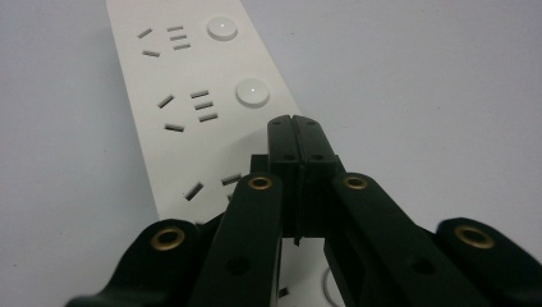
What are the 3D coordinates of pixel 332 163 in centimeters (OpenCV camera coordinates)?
(1.8, 0.3, 8.0)

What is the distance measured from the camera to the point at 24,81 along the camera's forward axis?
0.148 metres

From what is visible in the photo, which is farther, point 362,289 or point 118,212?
point 118,212

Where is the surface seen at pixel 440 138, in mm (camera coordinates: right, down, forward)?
(103, -9, 166)

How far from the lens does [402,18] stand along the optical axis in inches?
8.58

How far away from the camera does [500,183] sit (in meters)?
0.157

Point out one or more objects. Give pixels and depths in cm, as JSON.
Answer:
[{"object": "white power strip", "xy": [185, 96], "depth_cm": 11.7}, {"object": "round button", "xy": [252, 92], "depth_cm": 12.1}]

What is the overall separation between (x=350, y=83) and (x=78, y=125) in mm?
157

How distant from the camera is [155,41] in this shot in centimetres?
12.9

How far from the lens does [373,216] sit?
0.063m

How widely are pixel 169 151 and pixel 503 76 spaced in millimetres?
238

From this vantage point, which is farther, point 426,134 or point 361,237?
point 426,134

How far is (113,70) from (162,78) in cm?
5.9

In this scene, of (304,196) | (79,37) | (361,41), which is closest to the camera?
(304,196)

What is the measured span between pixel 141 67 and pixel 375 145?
127 mm

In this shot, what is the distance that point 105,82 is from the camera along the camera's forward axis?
0.153m

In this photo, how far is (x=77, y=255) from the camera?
0.370ft

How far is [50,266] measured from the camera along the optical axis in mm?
110
